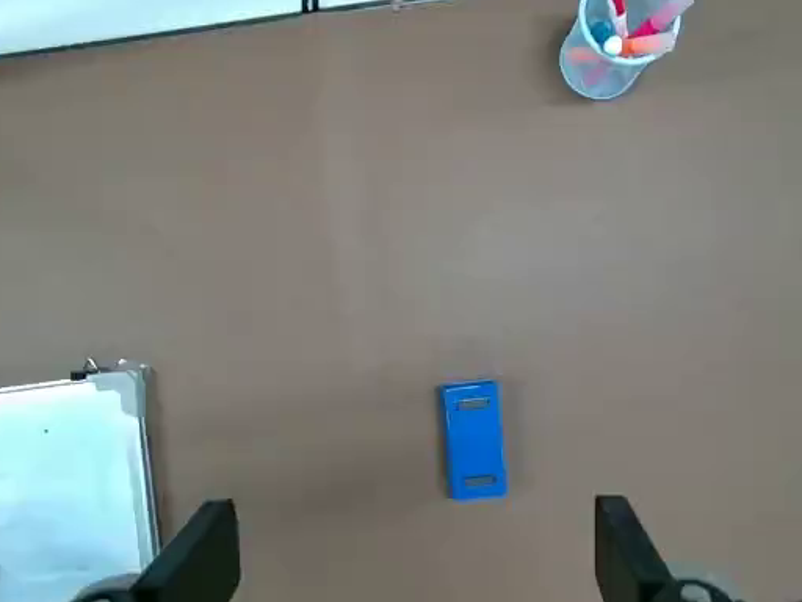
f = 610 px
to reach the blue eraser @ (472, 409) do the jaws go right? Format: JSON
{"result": true}
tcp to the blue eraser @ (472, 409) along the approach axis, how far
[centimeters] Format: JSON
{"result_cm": 40.3}
